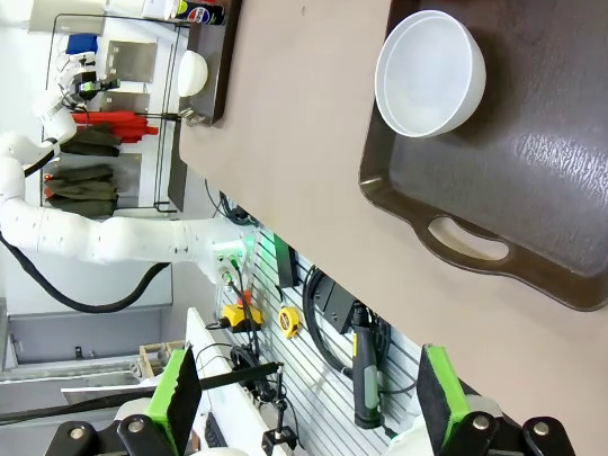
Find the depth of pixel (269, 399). I'd estimate 0.964 meters.
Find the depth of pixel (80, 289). I'd estimate 3.721 meters.
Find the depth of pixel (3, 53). I'd estimate 2.762 meters.
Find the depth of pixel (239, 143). I'd estimate 0.765 meters.
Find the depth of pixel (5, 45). I'd estimate 2.738 meters.
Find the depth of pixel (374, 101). I'd estimate 0.416 meters.
